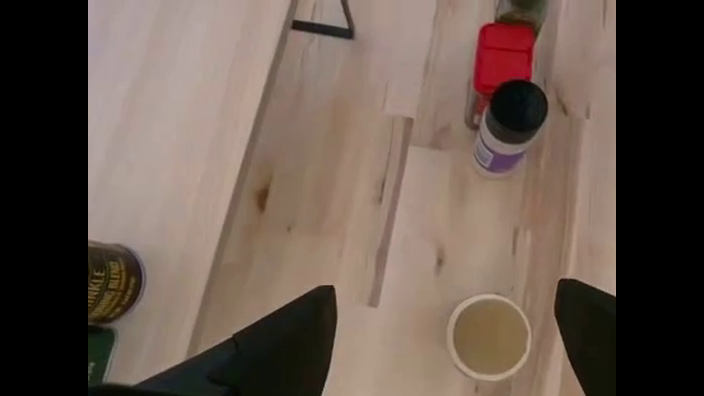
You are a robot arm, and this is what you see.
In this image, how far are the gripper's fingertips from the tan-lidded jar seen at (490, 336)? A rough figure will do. Right now, the tan-lidded jar seen at (490, 336) is 19 centimeters from the gripper tips.
